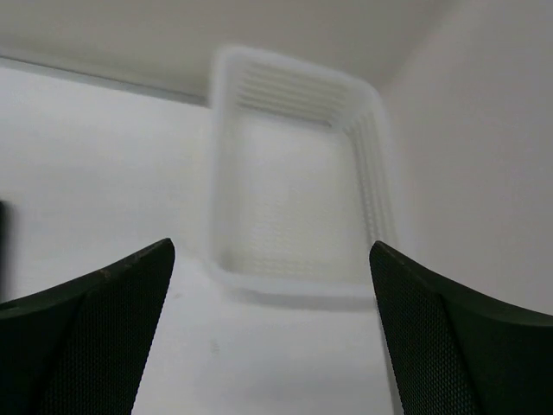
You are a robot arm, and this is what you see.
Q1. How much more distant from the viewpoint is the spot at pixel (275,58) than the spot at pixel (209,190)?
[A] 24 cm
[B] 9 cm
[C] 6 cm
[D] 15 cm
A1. [B] 9 cm

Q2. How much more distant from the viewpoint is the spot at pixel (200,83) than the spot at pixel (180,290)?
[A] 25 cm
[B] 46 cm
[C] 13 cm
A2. [C] 13 cm

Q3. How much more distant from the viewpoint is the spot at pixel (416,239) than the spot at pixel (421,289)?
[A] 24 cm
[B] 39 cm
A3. [B] 39 cm

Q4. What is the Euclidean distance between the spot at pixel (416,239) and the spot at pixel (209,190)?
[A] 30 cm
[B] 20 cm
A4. [A] 30 cm

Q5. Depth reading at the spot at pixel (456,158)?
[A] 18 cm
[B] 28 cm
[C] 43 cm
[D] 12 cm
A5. [C] 43 cm

